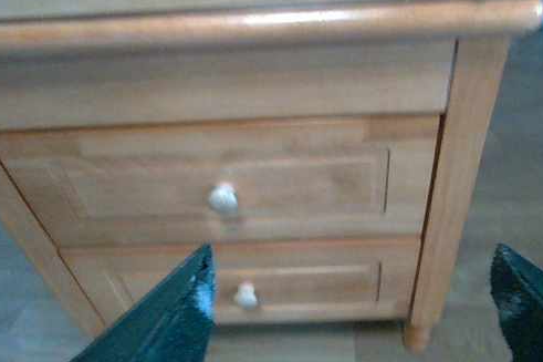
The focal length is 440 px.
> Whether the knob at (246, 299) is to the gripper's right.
no
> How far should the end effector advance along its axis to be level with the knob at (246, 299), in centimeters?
~26.0cm
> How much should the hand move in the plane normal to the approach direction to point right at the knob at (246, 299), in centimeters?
left 7.8cm and down 30.5cm
